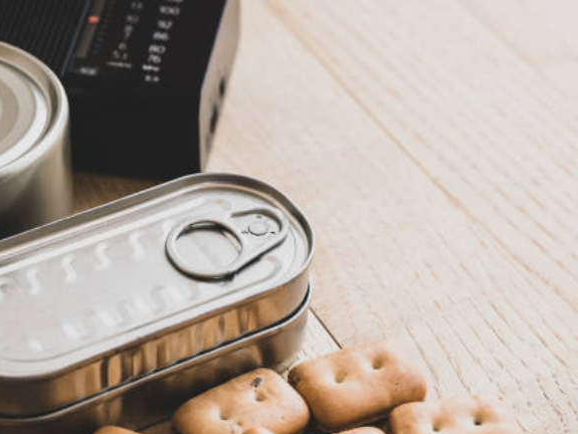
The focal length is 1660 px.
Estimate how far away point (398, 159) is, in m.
0.552
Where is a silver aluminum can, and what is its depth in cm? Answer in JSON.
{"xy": [117, 293], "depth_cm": 45.2}
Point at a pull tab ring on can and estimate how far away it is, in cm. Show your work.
Pixel: (237, 233)
Edge pixels: (167, 255), (288, 226)
Size in the image = sqrt((288 - 167)^2 + (255 - 226)^2) = 124 px
Real size: about 3.5 cm
Depth = focal length * real size / size in the image = 1660 * 3.5 / 124 = 46.9 cm
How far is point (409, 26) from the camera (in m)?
0.610
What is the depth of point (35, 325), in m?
0.443
